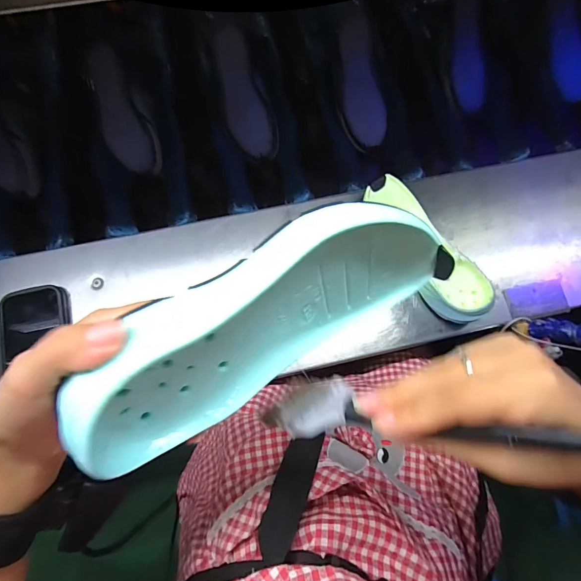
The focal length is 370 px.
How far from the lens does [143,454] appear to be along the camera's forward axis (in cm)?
18.9

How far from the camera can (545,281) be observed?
1.721 feet

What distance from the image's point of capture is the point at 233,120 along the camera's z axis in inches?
23.32

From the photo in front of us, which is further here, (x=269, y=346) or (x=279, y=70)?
(x=279, y=70)

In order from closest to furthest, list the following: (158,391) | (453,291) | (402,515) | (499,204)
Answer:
(158,391)
(402,515)
(453,291)
(499,204)

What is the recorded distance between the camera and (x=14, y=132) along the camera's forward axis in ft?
1.824

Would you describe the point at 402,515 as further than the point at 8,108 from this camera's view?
No

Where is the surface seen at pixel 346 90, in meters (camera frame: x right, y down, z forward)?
(0.091, -0.329, 0.604)

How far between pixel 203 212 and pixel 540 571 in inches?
47.43

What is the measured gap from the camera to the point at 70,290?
1.651ft

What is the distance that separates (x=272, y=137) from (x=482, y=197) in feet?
1.117

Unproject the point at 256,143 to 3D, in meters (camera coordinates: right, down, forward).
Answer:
(-0.056, -0.239, 0.601)

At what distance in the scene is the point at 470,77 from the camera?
63.7cm

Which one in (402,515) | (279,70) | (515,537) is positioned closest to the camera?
(402,515)

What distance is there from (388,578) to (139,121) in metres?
0.645

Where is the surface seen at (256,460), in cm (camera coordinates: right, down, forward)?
(-3.5, 17.5, 38.0)

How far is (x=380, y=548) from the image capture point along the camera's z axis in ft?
1.012

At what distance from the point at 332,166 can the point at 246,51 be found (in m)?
0.231

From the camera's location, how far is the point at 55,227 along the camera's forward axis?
599 mm

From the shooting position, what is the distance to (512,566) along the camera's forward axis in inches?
38.66

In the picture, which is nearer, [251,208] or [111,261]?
[111,261]

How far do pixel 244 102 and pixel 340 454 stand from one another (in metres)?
0.529

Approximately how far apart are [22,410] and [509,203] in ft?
2.040
